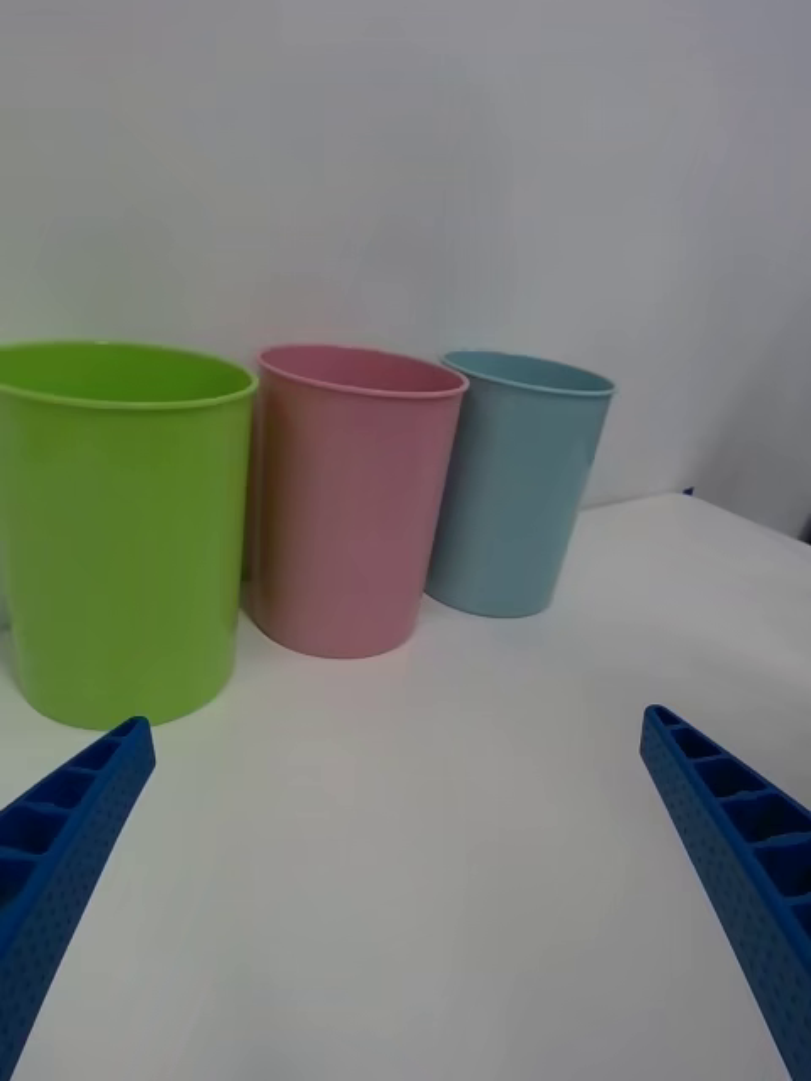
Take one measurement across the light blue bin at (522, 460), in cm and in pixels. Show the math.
Actual size ≈ 26.5 cm
Opposite edges: (510, 615), (531, 356)
Size in pixels = sqrt((531 - 510)^2 + (615 - 356)^2) = 260 px
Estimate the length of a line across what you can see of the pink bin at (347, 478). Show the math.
Actual size ≈ 26.4 cm
Opposite edges: (339, 656), (366, 349)
Size in pixels = sqrt((366 - 339)^2 + (656 - 349)^2) = 308 px
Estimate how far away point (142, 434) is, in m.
0.354
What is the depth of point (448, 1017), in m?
0.296
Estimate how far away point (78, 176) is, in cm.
43.1
